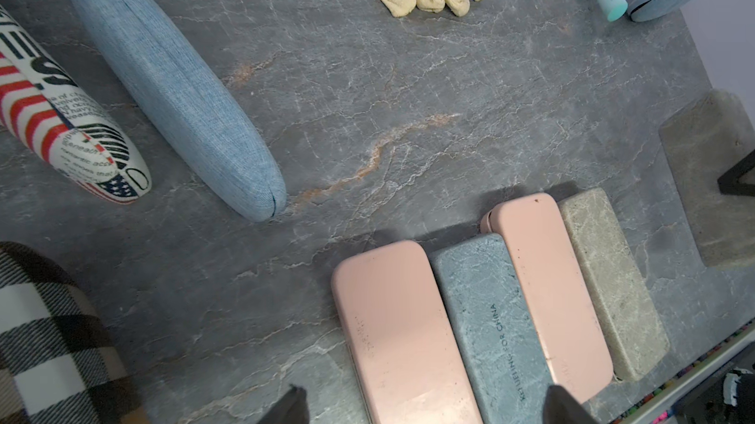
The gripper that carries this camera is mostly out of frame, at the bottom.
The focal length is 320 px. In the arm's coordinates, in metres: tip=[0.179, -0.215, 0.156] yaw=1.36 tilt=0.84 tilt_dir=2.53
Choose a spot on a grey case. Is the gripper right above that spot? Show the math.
Grey case: pixel (492, 324)
Spot straight below the gripper: (338, 359)
Offset right in the picture ≈ 0.103 m
Offset up in the picture ≈ 0.021 m
Picture right, in the arm's axes = (cos(yaw), sin(yaw)) = (cos(1.36), sin(1.36)) = (0.209, 0.978)
Picture up, in the arm's axes = (-sin(yaw), cos(yaw)) = (-0.978, 0.209)
Move = offset right · picture right + offset up · picture up = 0.103 · (0.209, 0.978) + 0.021 · (-0.978, 0.209) = (0.001, 0.105) m
Goal = tip + move = (0.179, -0.215) + (0.001, 0.105) = (0.180, -0.110) m
Distance to move = √(0.001² + 0.105²) = 0.105 m
Lined up (within 0.02 m)? 0.105 ≥ 0.02, so no
